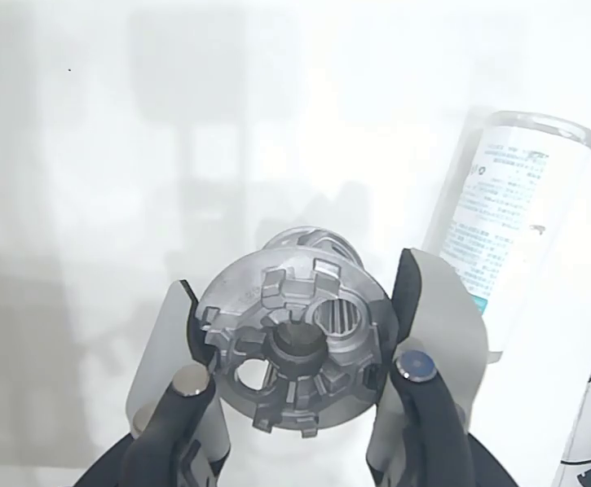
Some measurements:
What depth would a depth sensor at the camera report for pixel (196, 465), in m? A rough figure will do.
0.08 m
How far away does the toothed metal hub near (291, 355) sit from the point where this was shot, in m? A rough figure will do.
0.11 m
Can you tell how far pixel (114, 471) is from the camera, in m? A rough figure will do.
0.08 m
